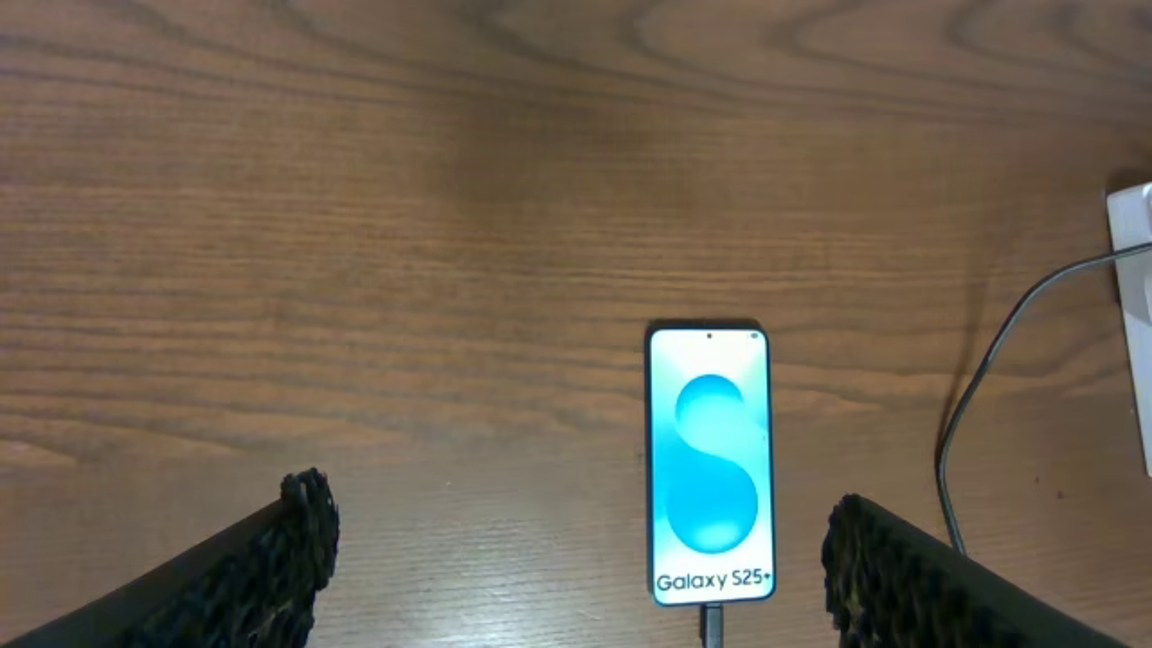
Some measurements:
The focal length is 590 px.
- How long is the phone near 706,353 in reality, in inches?
- ~6.3 inches.
- Does the phone near 706,353 measure less than 1 inch from side to side? (yes/no)
- No.
